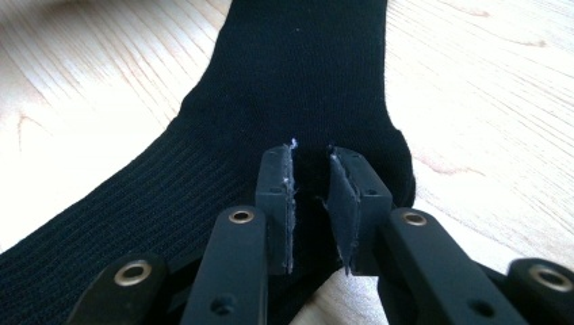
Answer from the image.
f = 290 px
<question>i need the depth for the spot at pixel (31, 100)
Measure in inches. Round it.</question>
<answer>5 in</answer>
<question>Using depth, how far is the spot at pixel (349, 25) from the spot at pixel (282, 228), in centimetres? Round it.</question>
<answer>13 cm</answer>
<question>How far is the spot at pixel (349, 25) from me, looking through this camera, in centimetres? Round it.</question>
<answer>16 cm</answer>
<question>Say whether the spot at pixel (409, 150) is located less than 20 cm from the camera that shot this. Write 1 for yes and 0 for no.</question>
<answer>1</answer>
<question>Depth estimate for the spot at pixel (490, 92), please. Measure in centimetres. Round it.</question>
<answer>14 cm</answer>
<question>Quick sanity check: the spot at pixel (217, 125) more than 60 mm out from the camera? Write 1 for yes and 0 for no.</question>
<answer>1</answer>
